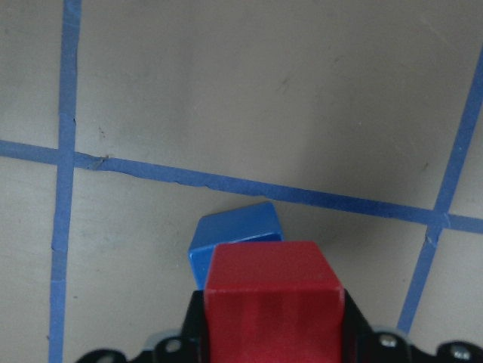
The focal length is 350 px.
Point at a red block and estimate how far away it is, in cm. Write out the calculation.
Position in the image: (274, 294)
Opposite edges: (204, 302), (343, 302)
Apparent size = 343 - 204 = 139 px
Real size ≈ 5.0 cm
Depth = focal length · real size / apparent size = 350 · 5.0 / 139 = 12.6 cm
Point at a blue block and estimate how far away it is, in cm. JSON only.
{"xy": [255, 222], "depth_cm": 19.0}
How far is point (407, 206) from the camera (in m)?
0.222
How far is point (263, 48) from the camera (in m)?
0.200
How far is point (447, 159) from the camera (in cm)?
21.5
